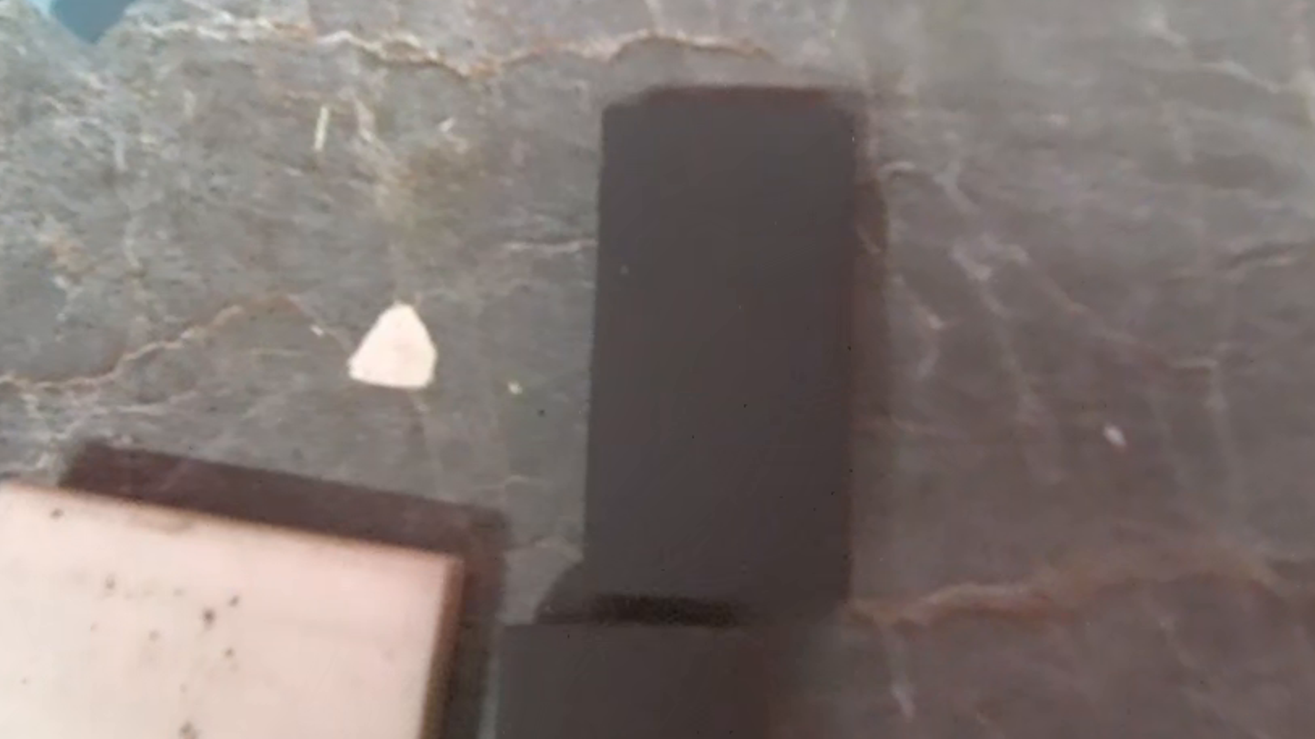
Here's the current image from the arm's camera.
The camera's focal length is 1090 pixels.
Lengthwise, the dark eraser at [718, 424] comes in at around 0.046m.
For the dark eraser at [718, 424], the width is 0.024m.
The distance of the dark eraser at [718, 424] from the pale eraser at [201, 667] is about 0.051m.
